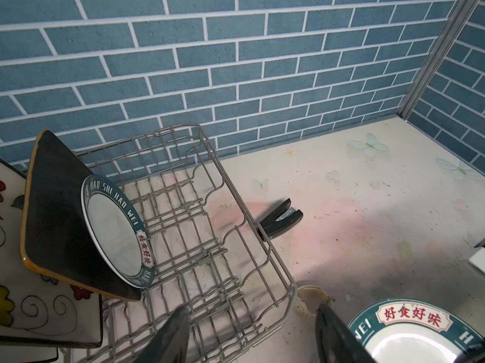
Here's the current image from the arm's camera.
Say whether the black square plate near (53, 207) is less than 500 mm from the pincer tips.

yes

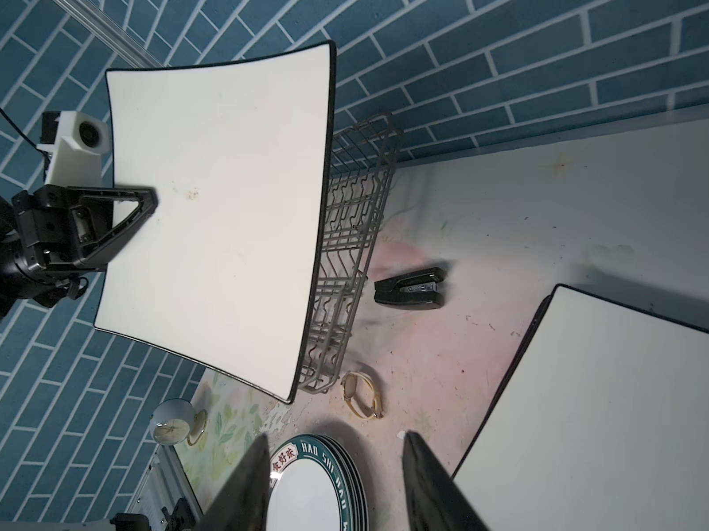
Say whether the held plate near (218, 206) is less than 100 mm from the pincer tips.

no

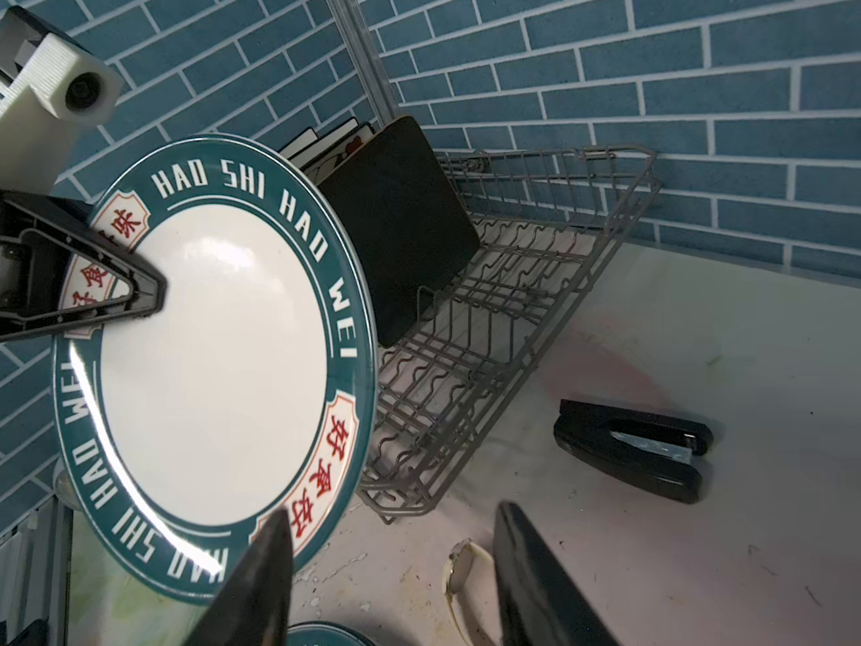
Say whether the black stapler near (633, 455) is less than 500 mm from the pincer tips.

yes

